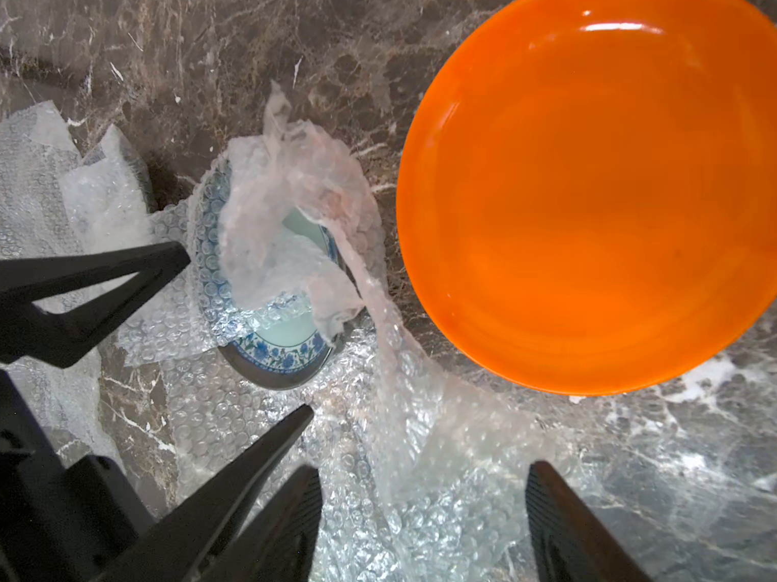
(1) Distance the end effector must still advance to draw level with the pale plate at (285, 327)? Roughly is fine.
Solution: 0.15 m
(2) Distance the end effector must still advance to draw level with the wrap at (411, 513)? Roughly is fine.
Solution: 0.07 m
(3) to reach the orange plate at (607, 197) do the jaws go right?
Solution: yes
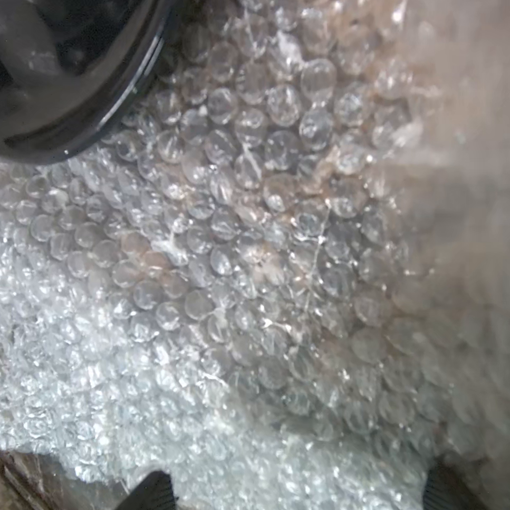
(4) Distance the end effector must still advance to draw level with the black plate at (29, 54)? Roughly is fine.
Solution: 0.06 m
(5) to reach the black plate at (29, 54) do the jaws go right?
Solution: no
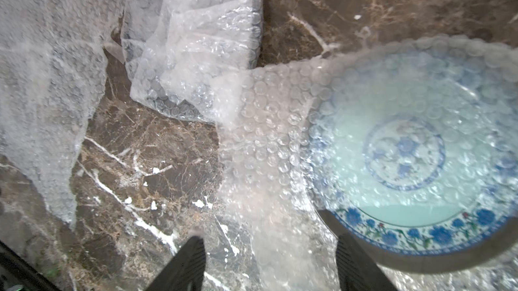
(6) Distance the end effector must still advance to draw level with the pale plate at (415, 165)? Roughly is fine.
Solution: 0.07 m
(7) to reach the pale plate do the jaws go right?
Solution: yes
